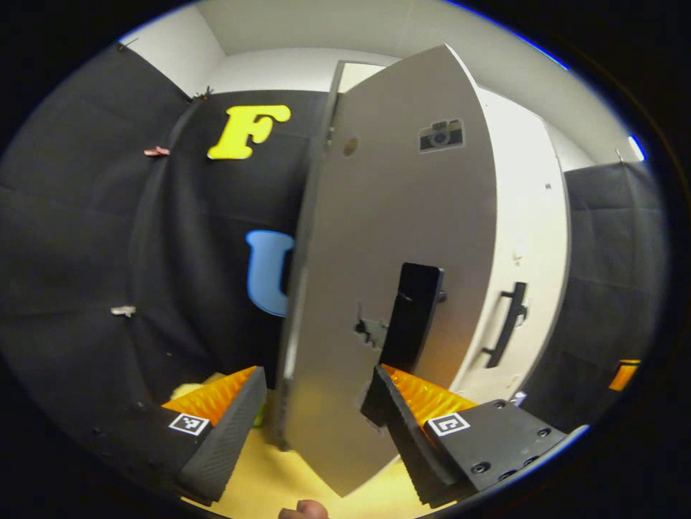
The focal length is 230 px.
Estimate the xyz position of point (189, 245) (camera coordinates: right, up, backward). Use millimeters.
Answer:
(-571, 61, -707)

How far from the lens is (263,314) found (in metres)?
0.781

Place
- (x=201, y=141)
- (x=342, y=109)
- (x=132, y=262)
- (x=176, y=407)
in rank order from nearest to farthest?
(x=176, y=407) < (x=342, y=109) < (x=132, y=262) < (x=201, y=141)

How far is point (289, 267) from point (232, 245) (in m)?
0.225

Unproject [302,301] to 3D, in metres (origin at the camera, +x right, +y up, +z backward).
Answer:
(-0.069, -0.078, -0.364)

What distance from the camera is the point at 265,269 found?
77.1 cm

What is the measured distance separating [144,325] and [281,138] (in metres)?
1.008

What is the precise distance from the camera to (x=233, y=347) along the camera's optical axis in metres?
0.766

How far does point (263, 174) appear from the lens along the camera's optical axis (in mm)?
741

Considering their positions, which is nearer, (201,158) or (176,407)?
(176,407)

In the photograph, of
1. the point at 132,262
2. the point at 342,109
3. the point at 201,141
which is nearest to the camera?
the point at 342,109

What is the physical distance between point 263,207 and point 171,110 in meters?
0.755

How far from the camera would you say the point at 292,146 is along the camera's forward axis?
2.460 ft

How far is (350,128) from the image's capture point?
1.026ft

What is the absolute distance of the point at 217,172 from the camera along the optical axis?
0.709 meters

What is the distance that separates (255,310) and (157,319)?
1.405ft

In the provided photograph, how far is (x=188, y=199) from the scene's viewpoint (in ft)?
2.277

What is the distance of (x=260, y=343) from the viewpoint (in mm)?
787

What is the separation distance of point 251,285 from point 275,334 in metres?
0.233

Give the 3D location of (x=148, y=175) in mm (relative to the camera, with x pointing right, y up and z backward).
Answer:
(-773, 393, -608)

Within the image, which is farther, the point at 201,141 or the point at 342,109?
the point at 201,141

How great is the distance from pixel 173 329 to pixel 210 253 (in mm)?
398

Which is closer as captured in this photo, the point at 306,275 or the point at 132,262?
the point at 306,275
